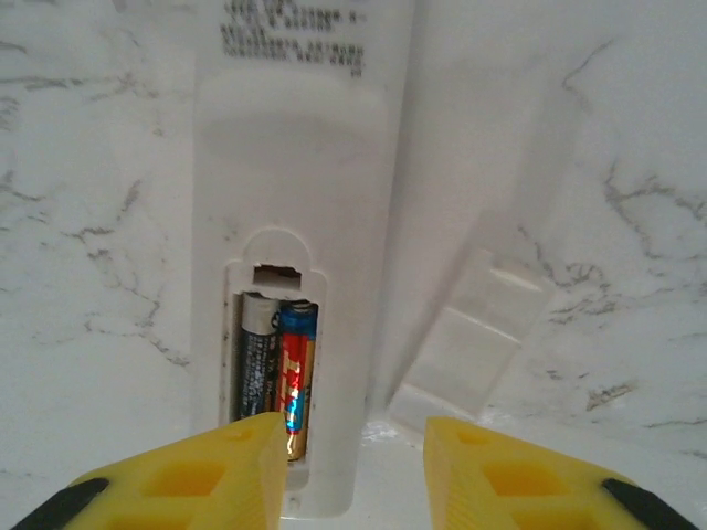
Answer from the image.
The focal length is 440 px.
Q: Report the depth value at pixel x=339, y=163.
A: 9.7 centimeters.
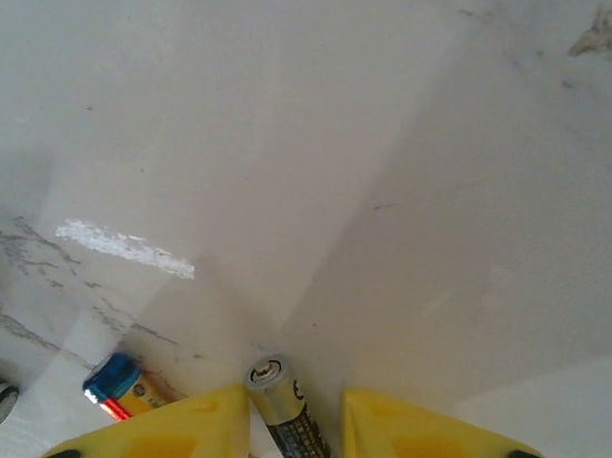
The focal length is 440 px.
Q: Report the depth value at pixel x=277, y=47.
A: 6.9 centimeters.
